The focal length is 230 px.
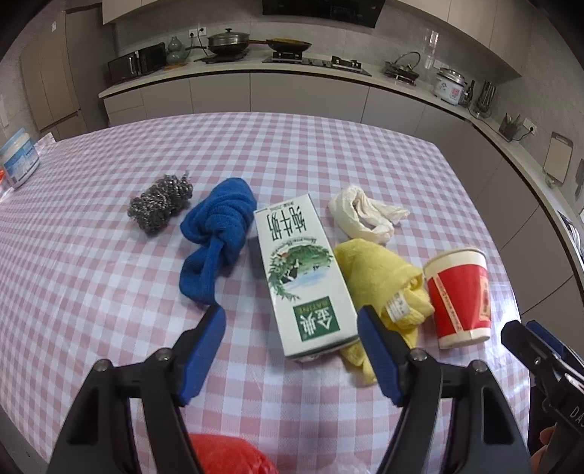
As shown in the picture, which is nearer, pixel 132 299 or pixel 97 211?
pixel 132 299

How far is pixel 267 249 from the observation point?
0.584 ft

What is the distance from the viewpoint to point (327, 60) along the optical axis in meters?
1.397

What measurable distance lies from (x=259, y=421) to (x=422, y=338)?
158 mm

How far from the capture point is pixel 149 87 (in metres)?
1.203

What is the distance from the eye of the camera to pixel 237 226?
7.32 inches

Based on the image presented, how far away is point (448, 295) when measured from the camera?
15.9 centimetres

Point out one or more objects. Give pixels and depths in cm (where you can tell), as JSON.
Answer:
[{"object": "steel scourer", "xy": [159, 204], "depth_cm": 21.0}, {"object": "blue cloth", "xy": [216, 237], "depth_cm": 18.0}, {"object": "yellow cloth", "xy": [378, 278], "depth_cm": 15.1}, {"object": "white-and-green milk carton", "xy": [303, 278], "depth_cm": 15.9}, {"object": "pink checked tablecloth", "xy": [88, 278]}]

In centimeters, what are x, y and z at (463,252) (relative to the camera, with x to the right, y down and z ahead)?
(15.2, 1.1, 16.2)

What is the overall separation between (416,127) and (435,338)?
5.641 ft

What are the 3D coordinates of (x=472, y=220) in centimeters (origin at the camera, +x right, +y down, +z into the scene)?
(29.1, -3.1, 28.7)

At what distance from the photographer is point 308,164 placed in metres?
0.320

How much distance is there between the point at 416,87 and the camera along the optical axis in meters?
1.339

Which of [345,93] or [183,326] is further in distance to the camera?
[345,93]

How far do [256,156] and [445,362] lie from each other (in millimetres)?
350

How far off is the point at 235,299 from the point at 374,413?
0.153 m

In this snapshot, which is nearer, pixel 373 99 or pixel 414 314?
pixel 414 314

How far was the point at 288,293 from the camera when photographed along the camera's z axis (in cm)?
15.4
